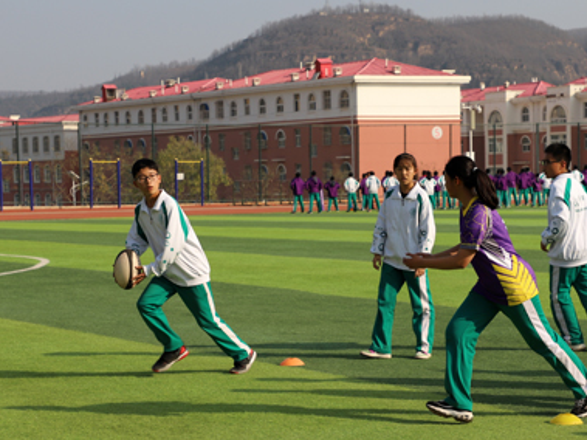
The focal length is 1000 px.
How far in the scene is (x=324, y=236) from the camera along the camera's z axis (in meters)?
24.7

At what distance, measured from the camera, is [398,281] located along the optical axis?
8.61 m

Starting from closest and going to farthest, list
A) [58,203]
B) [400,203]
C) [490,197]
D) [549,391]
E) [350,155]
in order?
[490,197], [549,391], [400,203], [58,203], [350,155]

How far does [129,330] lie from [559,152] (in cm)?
471

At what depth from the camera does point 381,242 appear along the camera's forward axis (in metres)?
8.74

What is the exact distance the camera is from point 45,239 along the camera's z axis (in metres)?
25.1

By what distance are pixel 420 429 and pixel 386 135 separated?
236 feet

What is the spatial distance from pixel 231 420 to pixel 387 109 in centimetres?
7260

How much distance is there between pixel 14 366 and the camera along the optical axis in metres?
8.60

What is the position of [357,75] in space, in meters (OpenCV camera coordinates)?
(4.89, -11.15, 76.55)

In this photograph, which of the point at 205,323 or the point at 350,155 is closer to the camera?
the point at 205,323

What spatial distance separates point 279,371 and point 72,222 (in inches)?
1079

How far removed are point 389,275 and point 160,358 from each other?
6.78 feet

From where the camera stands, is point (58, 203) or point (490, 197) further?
point (58, 203)

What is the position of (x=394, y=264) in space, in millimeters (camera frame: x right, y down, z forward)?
(870, 382, 8578)

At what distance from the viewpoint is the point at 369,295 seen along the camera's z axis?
506 inches

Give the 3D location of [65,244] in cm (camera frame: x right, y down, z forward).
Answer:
(-520, 55, 2321)

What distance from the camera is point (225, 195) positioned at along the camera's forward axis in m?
54.6

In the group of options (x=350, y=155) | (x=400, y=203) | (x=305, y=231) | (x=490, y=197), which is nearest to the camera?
(x=490, y=197)

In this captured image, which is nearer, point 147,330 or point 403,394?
point 403,394

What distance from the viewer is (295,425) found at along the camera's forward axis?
251 inches

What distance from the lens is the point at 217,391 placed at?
24.5 feet

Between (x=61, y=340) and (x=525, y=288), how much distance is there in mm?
5352
